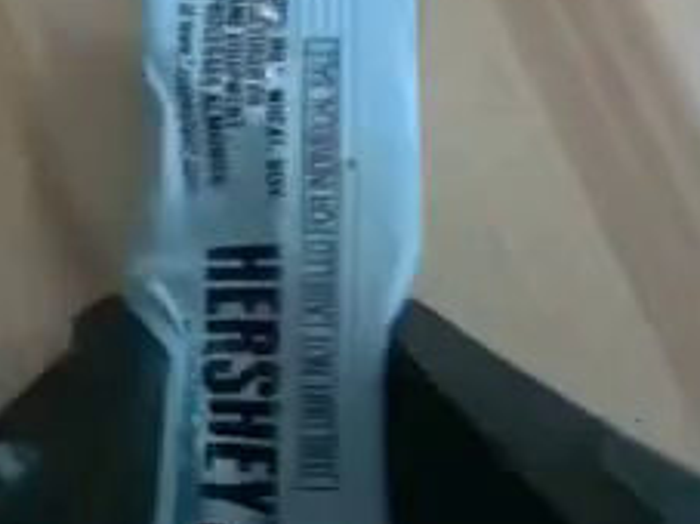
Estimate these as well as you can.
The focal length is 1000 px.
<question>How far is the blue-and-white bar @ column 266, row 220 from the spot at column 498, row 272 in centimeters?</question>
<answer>~3.7 cm</answer>
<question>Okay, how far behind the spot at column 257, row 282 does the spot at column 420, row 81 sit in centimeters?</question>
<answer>~2.9 cm</answer>
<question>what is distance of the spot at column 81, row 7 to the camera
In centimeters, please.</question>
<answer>~10.8 cm</answer>
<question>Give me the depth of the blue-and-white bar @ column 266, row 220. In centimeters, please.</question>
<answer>~8.9 cm</answer>
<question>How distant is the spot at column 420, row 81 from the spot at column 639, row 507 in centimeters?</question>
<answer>~6.2 cm</answer>
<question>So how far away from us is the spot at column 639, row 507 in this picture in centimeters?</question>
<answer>~6.8 cm</answer>
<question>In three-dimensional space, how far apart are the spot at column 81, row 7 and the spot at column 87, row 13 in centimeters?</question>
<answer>~0.1 cm</answer>
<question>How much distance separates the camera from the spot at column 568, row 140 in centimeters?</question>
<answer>~12.2 cm</answer>
